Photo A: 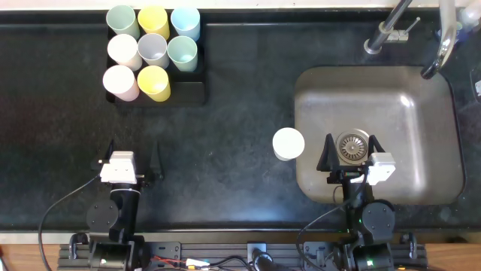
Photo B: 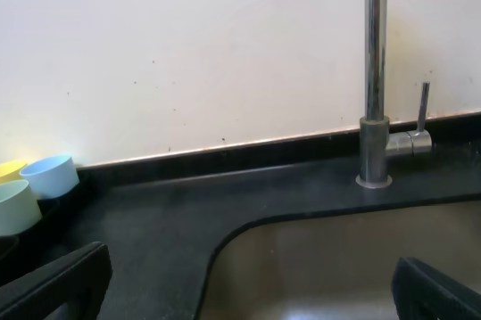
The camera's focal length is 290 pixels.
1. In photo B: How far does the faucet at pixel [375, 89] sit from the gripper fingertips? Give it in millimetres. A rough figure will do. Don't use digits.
three hundred twenty millimetres
